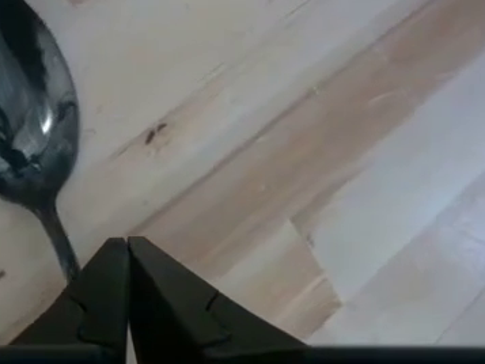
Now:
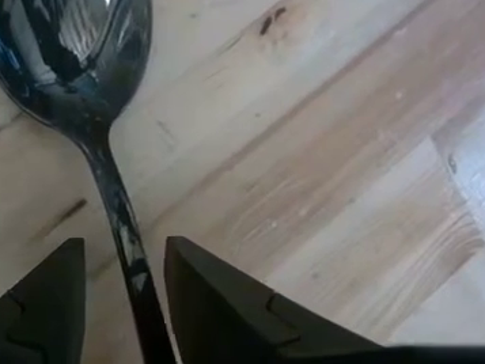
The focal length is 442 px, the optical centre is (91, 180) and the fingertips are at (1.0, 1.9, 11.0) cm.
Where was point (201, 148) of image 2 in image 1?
[99, 231]
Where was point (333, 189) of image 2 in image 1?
[210, 261]
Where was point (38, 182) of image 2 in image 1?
out of view
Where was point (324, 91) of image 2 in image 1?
[199, 185]
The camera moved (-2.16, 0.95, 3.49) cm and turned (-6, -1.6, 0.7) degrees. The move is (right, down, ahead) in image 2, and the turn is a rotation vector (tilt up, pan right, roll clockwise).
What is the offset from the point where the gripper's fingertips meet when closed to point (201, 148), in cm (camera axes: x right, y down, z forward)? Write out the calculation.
In image 1: (99, 231)
Lens distortion: small
With the camera's turn undone = (99, 231) rotated by (6, 1.6, -0.7) degrees = (112, 184)
Shift in x = 112 − 201 = -89 px
Pixels from centre = 112 − 91 = 21 px
Depth = (focal length × move right − pixels from centre × move ahead) ÷ shift = (442 × (-2.16) − 21 × 3.49) ÷ (-89) = (-954.72 − 73.29) ÷ (-89) = -1028.01 ÷ (-89) = 11.6 cm
Right of the camera = (x − centre x) × depth ÷ focal length = (201 − 91) × 11.6 ÷ 442 = 2.9 cm
Down from the camera = (y − centre y) × depth ÷ focal length = (148 − 180) × 11.6 ÷ 442 = -0.8 cm
From the fingertips = (right, down, depth) − fingertips = (2.9, -0.8, 11.6) − (1.0, 1.9, 11.0) = (1.9, -2.7, 0.6) cm
Between the fingers? no
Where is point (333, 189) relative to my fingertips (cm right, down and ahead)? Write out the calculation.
In image 1: (210, 261)
Lens distortion: small
With the camera's turn undone = (210, 261) rotated by (6, 1.6, -0.7) degrees = (222, 213)
Shift in x = 222 − 333 = -111 px
Pixels from centre = 222 − 91 = 131 px
Depth = (focal length × move right − pixels from centre × move ahead) ÷ shift = (442 × (-2.16) − 131 × 3.49) ÷ (-111) = (-954.72 − 457.19) ÷ (-111) = -1411.91 ÷ (-111) = 12.7 cm
Right of the camera = (x − centre x) × depth ÷ focal length = (333 − 91) × 12.7 ÷ 442 = 7.0 cm
Down from the camera = (y − centre y) × depth ÷ focal length = (189 − 180) × 12.7 ÷ 442 = 0.3 cm
From the fingertips = (right, down, depth) − fingertips = (7.0, 0.3, 12.7) − (1.0, 1.9, 11.0) = (6.0, -1.6, 1.7) cm
Between the fingers? no
